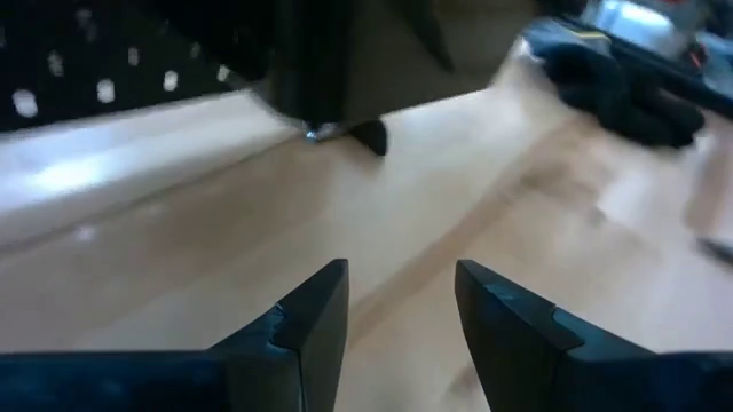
Work out how far pixel [423, 358] is from the camera's viewpoint.
A. 0.195 m
B. 0.134 m
B
Which sits further from the lens, pixel [613, 189] or pixel [513, 332]?
A. pixel [613, 189]
B. pixel [513, 332]
A
Which lies at the greater depth: pixel [585, 207] or pixel [470, 370]?
A. pixel [470, 370]
B. pixel [585, 207]
B
Taking 0.3 m as the threshold, is pixel [282, 266] beyond it from the camera?
A. Yes
B. No
B
